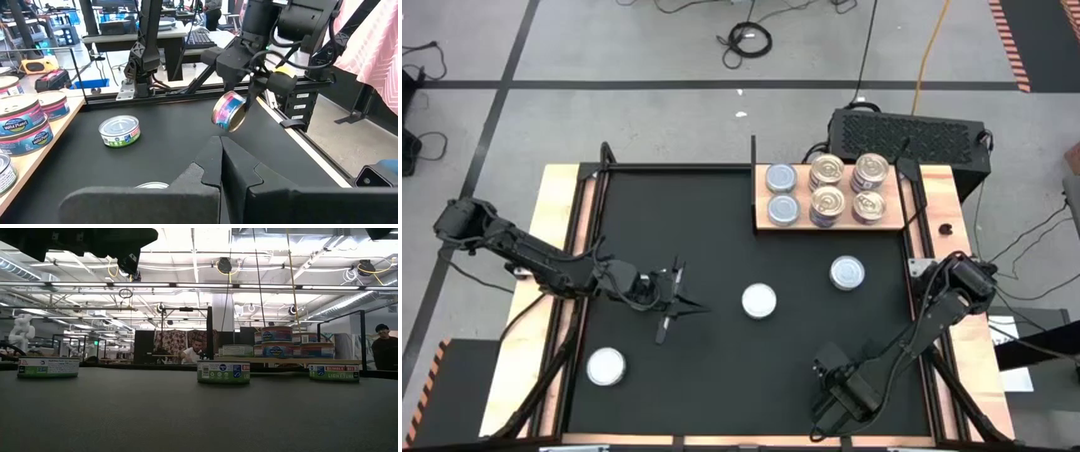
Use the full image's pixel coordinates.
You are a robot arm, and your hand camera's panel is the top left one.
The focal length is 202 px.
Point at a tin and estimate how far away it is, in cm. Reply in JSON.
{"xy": [227, 111], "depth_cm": 41.7}
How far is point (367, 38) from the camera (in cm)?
187.1
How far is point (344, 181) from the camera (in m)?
0.334
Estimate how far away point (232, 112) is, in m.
0.412
